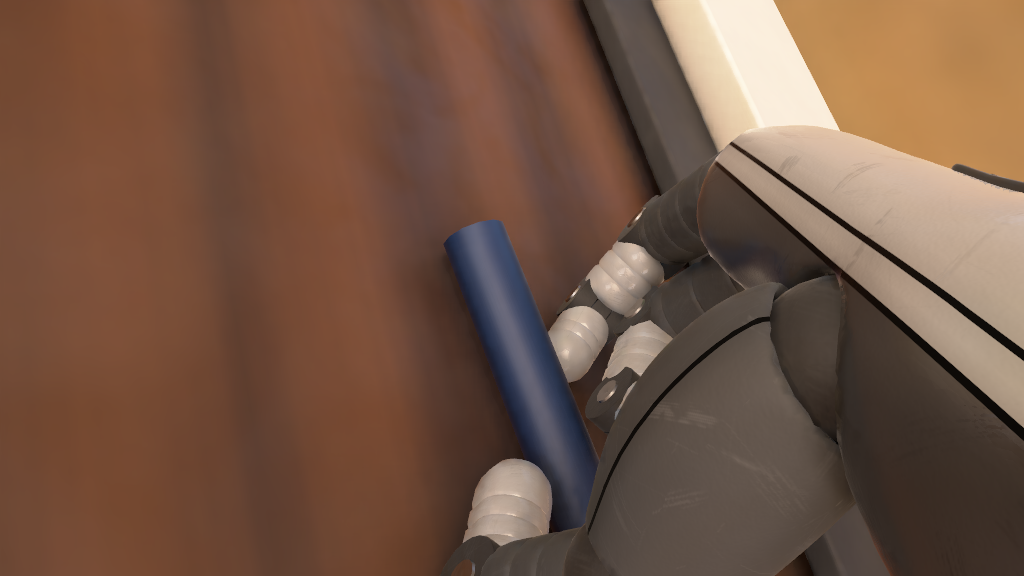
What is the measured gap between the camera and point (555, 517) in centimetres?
15.0

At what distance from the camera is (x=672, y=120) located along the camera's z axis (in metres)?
0.247

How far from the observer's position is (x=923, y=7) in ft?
2.513

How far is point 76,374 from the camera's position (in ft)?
0.374

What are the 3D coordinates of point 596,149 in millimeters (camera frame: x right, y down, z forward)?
(29, -47, 237)

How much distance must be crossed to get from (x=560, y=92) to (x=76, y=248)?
6.33 inches

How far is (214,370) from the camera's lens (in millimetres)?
128

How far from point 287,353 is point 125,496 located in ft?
0.124

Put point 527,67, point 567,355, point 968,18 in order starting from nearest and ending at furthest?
point 567,355
point 527,67
point 968,18

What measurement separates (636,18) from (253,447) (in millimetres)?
213

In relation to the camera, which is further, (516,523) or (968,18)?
(968,18)

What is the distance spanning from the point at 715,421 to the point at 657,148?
0.562 ft

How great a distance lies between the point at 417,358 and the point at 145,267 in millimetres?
57

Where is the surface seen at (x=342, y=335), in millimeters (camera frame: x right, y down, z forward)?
(-36, 10, 147)

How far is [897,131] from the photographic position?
2.581 feet

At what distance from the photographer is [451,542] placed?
0.465 feet

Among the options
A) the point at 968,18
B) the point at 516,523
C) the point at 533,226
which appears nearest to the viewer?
the point at 516,523

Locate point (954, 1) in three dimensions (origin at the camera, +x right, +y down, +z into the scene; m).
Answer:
(0.472, -0.306, 0.743)

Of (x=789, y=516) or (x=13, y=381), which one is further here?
(x=13, y=381)

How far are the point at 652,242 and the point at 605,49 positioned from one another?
0.394 ft

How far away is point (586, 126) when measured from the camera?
0.786 ft

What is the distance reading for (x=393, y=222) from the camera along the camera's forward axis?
0.169 m

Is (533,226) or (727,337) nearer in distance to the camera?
(727,337)
